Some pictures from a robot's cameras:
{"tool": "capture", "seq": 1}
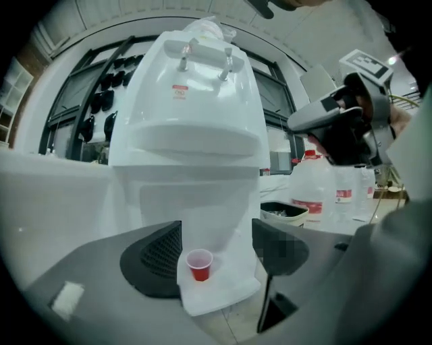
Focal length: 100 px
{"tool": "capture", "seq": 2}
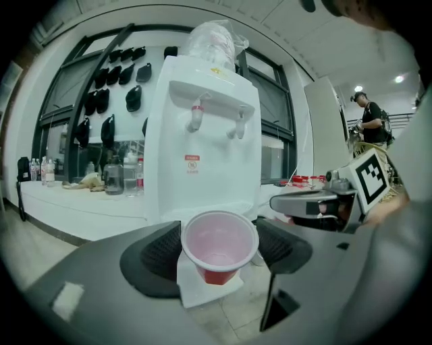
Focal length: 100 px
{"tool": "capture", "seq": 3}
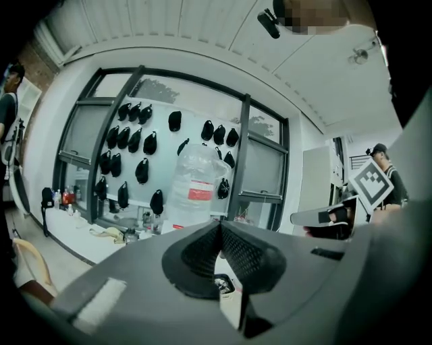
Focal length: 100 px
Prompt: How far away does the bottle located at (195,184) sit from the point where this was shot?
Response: 51.1 centimetres

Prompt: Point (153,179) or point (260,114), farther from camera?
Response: point (260,114)

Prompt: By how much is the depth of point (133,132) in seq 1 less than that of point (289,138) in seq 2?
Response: 114.0 centimetres

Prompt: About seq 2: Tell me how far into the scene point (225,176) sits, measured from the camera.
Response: 27.3 centimetres

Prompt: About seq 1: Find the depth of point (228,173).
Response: 20.9 centimetres

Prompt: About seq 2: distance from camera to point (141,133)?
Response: 70.2 centimetres

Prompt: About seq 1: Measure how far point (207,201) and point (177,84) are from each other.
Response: 26.5 centimetres

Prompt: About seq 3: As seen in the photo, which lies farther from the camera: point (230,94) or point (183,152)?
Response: point (230,94)

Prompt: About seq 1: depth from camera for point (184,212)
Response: 19.1 centimetres

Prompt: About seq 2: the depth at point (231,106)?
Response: 26.7 centimetres

